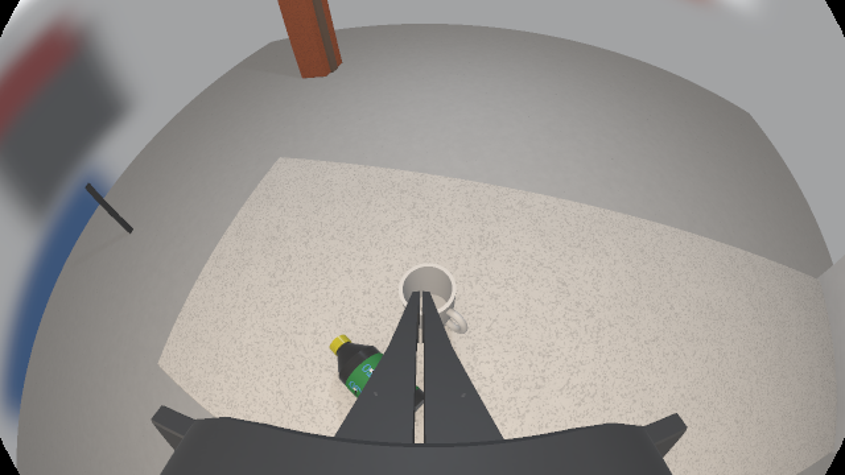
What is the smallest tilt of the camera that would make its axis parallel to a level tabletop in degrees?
56

